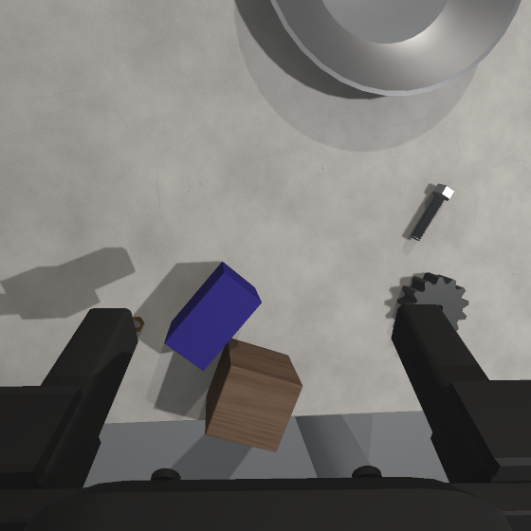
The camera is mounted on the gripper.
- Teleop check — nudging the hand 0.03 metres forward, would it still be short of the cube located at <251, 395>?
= yes
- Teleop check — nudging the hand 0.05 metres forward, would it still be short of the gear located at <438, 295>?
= yes
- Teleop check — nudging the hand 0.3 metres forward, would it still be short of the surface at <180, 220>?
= no
